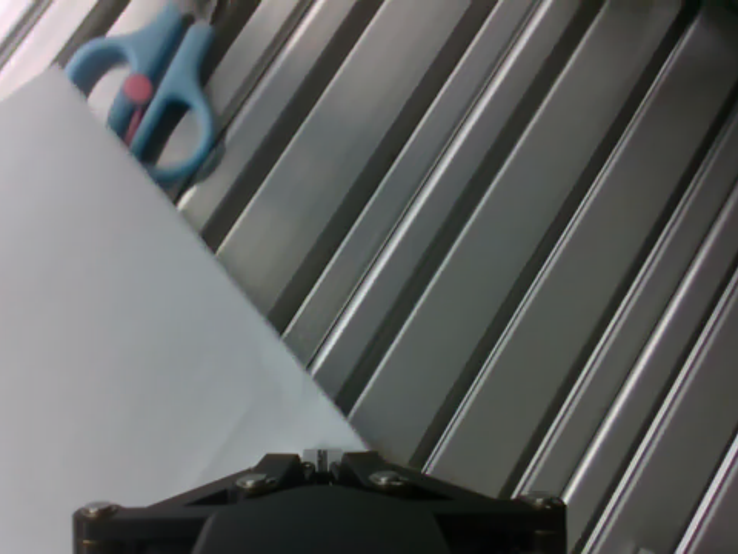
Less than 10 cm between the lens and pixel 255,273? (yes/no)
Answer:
No
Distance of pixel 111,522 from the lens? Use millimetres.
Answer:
About 110 mm.
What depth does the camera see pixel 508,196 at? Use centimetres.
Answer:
Approximately 29.1 cm.
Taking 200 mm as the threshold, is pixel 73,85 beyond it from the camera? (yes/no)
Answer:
Yes
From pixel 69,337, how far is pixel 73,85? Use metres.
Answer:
0.095 m or so.
